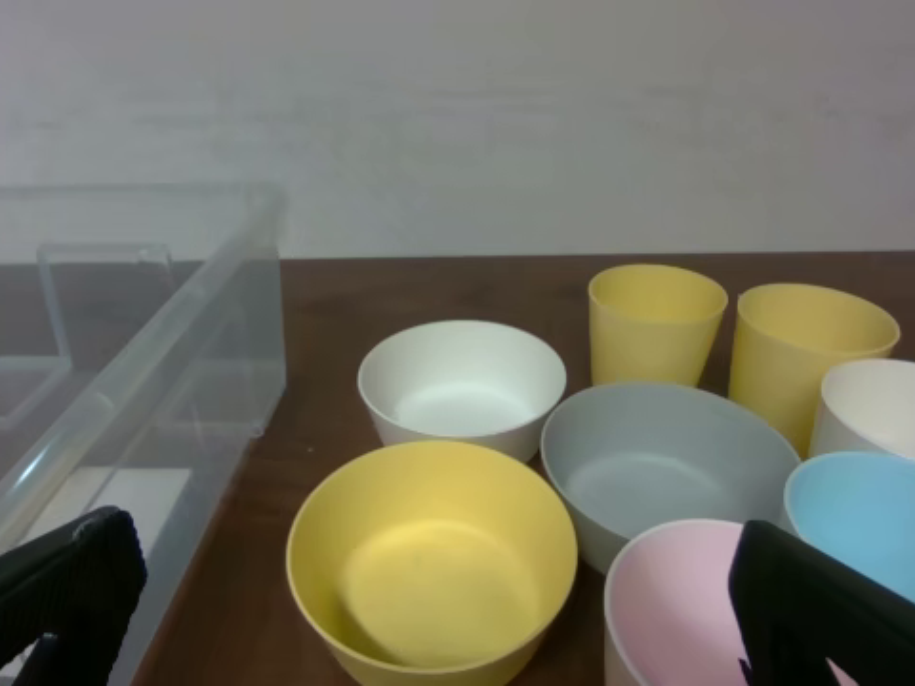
Relative to the gripper, how far over to the left or right is the light blue cup at [887, 513]? Use mm. Answer in a sentence.

I need to move sideways to line up with the light blue cup at [887, 513], and the move is 176 millimeters to the right.

Quick one: lateral offset from the jaws to the container at [54, 336]? Use mm. Answer in a sentence.

The left/right displacement of the container at [54, 336] relative to the tool tip is 275 millimeters to the left.

What is the fingertip distance to the white cup at [900, 408]? Use mm. Reply in plain English.

Straight-line range from the fingertips to the white cup at [900, 408]: 293 millimeters.

How much farther forward along the tool axis is the yellow bowl at [429, 563] than the fingertips? Use mm. Answer in a sentence.

Along the tool axis, the yellow bowl at [429, 563] sits beyond the tool tip by 152 millimeters.

What's the approach-axis offset to the light blue cup at [887, 513] from the fingertips? Use mm. Answer in a sentence.

In the gripper's forward direction, the gap from the tips to the light blue cup at [887, 513] measures 116 millimeters.

Find the depth of the container at [54, 336]. Use mm. Answer in a sentence.

The camera's distance to the container at [54, 336] comes out to 449 millimeters.

